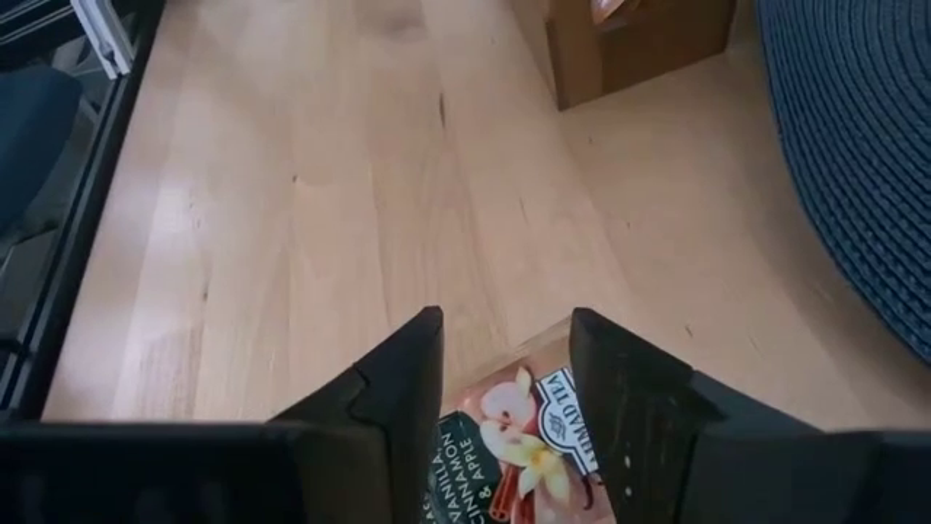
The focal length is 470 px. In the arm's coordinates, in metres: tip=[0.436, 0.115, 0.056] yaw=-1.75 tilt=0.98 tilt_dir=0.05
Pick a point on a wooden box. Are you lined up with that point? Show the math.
Wooden box: pixel (658, 35)
Spot straight below the gripper: (556, 413)
Offset right in the picture ≈ 0.063 m
Offset up in the picture ≈ 0.147 m
Picture right, in the arm's axes = (cos(yaw), sin(yaw)) = (cos(-1.75), sin(-1.75)) = (-0.178, -0.984)
Picture up, in the arm's axes = (-sin(yaw), cos(yaw)) = (0.984, -0.178)
Move = offset right · picture right + offset up · picture up = 0.063 · (-0.178, -0.984) + 0.147 · (0.984, -0.178) = (0.133, -0.088) m
Target = tip + move = (0.436, 0.115) + (0.133, -0.088) = (0.569, 0.027) m
Distance to move = √(0.133² + (-0.088)²) = 0.159 m
Lined up (within 0.02 m)? 0.159 ≥ 0.02, so no
